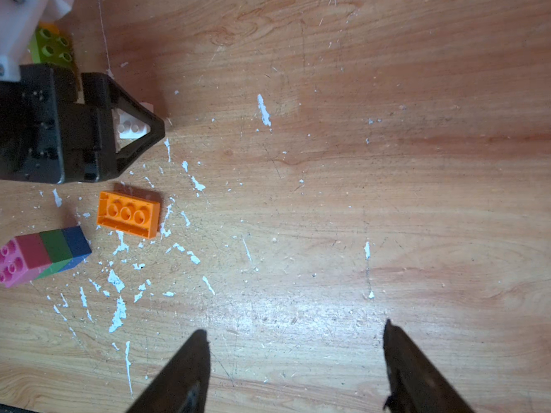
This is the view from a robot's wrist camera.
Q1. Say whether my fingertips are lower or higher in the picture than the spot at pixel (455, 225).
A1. lower

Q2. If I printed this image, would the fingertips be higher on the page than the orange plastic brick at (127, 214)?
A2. no

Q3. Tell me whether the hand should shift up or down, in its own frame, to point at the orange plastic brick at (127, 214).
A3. down

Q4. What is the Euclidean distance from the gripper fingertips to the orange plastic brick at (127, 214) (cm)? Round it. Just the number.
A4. 25

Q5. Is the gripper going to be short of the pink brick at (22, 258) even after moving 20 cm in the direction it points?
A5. no

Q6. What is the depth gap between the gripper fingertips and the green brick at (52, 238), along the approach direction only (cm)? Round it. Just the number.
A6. 16

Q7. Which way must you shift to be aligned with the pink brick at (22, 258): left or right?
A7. left

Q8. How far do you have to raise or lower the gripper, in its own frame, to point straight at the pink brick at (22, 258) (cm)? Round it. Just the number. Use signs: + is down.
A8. 8

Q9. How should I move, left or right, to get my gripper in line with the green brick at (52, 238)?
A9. left

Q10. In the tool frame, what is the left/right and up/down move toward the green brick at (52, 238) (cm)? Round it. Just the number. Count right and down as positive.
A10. -24, 8

